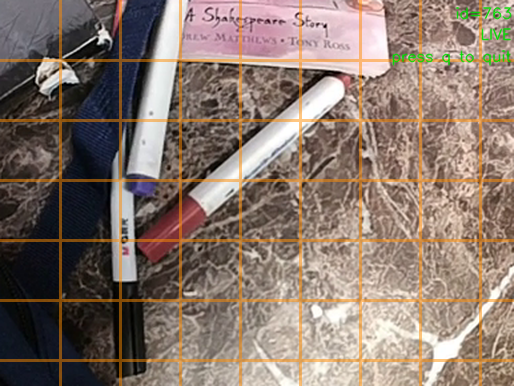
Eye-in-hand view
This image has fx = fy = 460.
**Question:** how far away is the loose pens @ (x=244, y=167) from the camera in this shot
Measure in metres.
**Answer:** 0.196

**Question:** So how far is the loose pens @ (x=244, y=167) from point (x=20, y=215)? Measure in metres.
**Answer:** 0.100

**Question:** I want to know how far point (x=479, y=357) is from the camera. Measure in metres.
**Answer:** 0.217

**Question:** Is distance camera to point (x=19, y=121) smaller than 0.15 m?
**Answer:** No

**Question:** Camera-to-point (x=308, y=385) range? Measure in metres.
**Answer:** 0.197

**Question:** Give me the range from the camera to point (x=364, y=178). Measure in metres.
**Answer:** 0.215

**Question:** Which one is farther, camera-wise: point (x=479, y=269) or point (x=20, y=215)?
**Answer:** point (x=479, y=269)

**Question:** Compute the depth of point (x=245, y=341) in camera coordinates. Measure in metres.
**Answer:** 0.194

